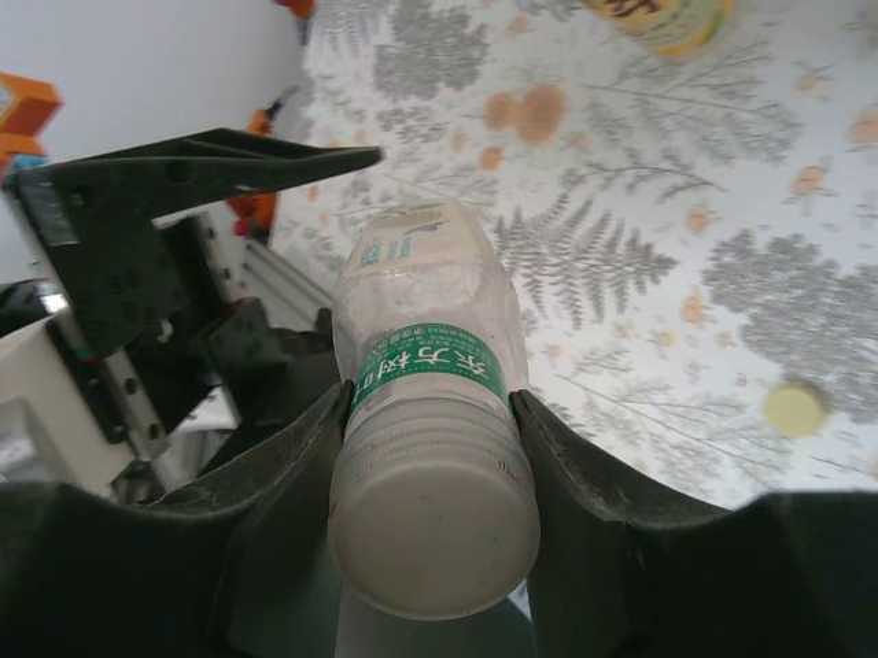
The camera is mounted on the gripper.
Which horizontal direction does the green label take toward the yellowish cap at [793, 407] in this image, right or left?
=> right
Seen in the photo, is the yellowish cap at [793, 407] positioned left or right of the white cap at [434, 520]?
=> right
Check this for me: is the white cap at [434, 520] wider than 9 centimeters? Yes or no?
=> no
